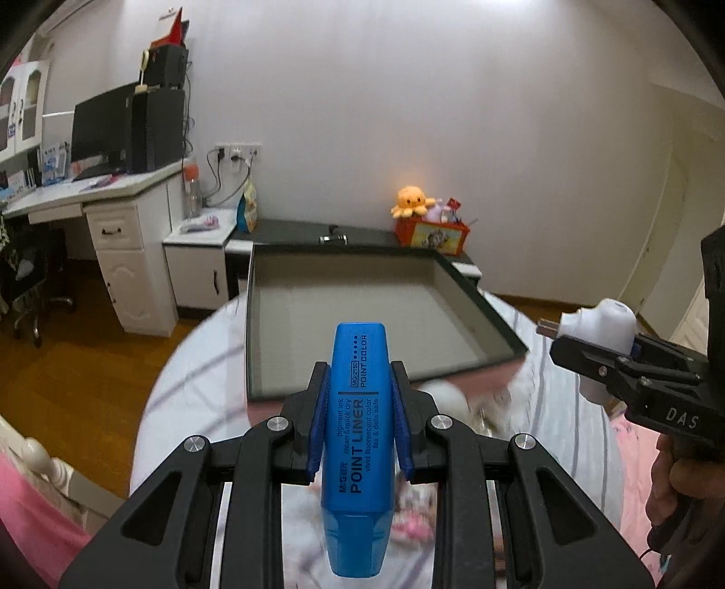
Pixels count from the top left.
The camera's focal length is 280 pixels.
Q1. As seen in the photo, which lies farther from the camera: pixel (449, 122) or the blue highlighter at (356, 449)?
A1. pixel (449, 122)

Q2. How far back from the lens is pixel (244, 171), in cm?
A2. 118.4

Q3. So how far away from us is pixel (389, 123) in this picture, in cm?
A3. 113.8

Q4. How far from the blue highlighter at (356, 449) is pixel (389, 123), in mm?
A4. 1382

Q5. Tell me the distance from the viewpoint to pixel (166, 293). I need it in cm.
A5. 105.8

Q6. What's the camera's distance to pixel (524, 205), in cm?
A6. 143.2

